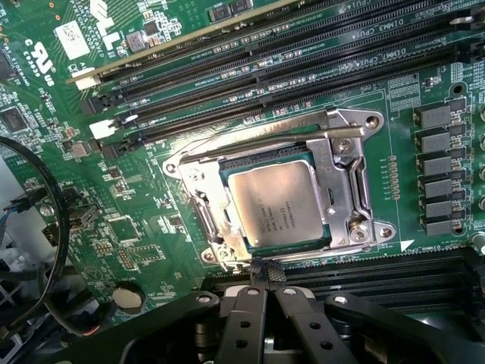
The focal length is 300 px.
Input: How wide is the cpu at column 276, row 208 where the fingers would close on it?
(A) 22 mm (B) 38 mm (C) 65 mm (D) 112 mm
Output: (B)
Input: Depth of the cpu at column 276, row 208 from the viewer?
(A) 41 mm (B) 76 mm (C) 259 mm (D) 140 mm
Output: (D)
